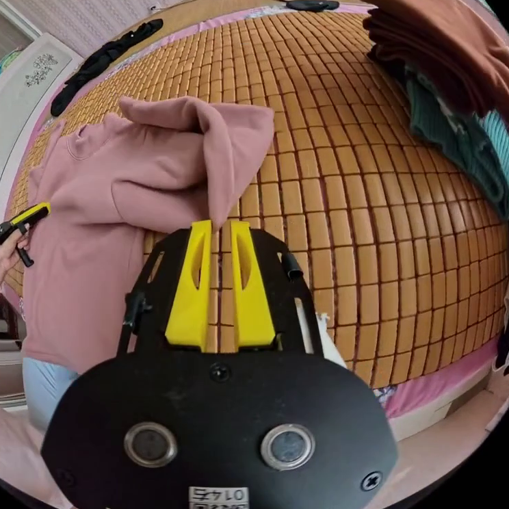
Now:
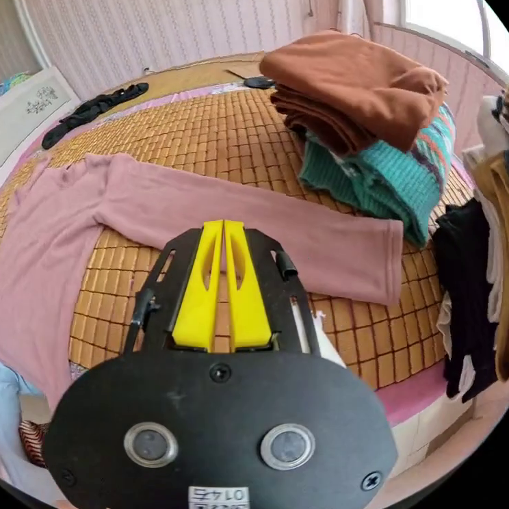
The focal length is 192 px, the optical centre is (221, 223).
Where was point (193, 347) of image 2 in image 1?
on the gripper
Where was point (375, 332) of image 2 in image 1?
[470, 309]
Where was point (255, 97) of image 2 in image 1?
[310, 20]
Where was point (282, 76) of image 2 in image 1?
[388, 3]
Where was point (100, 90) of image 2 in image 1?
[104, 40]
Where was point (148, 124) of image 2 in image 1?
[178, 58]
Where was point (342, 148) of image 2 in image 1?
[464, 105]
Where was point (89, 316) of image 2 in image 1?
hidden
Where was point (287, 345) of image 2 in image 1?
on the gripper
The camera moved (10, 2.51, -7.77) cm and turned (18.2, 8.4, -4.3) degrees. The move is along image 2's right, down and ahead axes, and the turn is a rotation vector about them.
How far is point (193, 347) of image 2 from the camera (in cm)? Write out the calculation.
Match in image 1: it moves with the camera, so can't triangulate
Estimated depth: about 5.7 cm
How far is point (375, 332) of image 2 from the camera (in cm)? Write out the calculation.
Match in image 1: (470, 309)
Lens distortion: too large to triangulate
Estimated depth: about 16.7 cm
